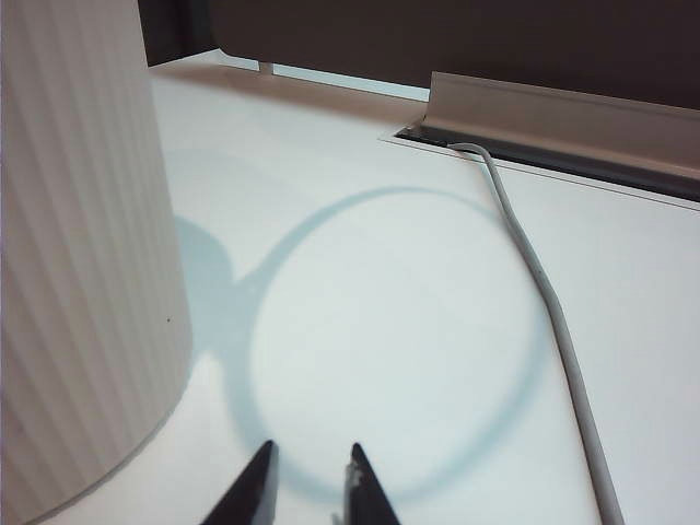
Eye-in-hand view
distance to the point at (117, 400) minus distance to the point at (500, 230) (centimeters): -20.8
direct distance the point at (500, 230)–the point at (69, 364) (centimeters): 33.3
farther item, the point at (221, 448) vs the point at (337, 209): point at (337, 209)
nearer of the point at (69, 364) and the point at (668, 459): point at (69, 364)
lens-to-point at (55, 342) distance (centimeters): 17.5
